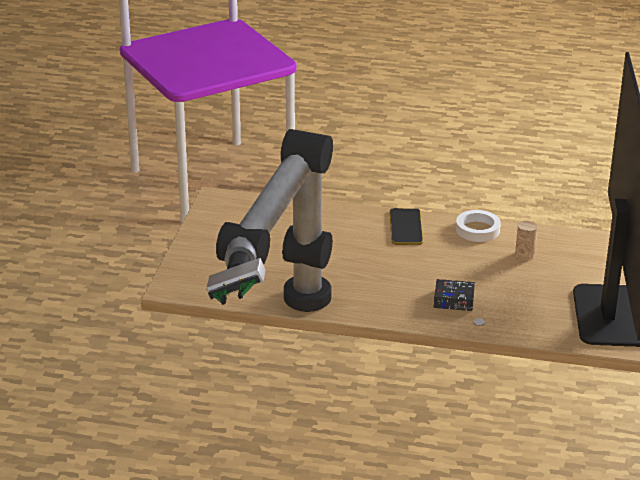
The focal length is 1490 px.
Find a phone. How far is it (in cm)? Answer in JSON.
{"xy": [406, 226], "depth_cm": 351.6}
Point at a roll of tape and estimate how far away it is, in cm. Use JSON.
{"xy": [478, 218], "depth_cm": 354.7}
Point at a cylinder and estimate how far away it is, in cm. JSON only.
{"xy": [526, 240], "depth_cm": 338.0}
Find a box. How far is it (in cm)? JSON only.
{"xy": [454, 295], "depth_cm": 323.7}
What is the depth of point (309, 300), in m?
3.214
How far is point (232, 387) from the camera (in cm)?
398.0
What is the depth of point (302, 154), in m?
3.033
